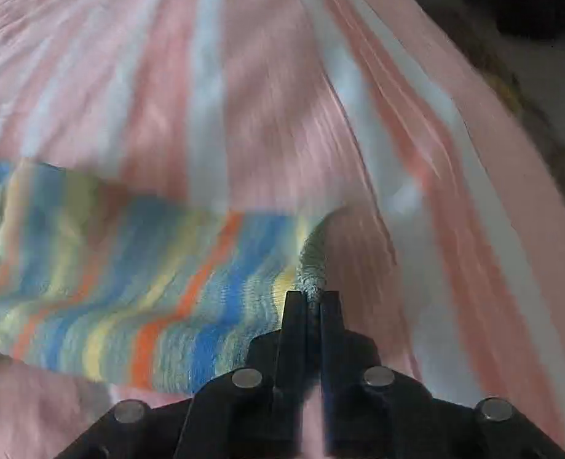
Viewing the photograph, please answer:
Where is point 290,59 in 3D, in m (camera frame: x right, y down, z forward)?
(0.005, -0.140, 0.293)

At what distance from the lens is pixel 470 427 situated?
0.06 metres

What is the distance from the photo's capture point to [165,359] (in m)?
0.16

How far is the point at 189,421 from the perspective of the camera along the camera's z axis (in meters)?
0.07

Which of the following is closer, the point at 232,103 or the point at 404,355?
the point at 404,355

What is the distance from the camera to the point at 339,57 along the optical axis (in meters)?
0.30

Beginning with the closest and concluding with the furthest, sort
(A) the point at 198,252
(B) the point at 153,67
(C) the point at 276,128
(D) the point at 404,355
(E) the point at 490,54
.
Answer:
(D) the point at 404,355 < (A) the point at 198,252 < (C) the point at 276,128 < (B) the point at 153,67 < (E) the point at 490,54

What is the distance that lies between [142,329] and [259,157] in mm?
130

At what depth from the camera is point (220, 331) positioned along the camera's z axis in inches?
6.45

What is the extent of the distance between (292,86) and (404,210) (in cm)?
13.5

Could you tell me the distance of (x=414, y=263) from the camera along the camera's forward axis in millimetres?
190

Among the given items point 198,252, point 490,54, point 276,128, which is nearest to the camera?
point 198,252

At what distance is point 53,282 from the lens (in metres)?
0.20

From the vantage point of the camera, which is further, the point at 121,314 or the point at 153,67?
the point at 153,67

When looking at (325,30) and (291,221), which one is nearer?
(291,221)

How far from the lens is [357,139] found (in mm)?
240

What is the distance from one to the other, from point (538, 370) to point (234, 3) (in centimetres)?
40.8

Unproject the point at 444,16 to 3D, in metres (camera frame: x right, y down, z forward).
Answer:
(0.600, -0.796, 1.173)

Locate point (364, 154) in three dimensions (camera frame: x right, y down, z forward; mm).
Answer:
(52, -47, 233)

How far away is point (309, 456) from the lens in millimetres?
147

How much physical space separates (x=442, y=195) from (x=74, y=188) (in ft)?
0.76

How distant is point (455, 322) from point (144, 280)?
160 mm

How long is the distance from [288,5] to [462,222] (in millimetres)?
284
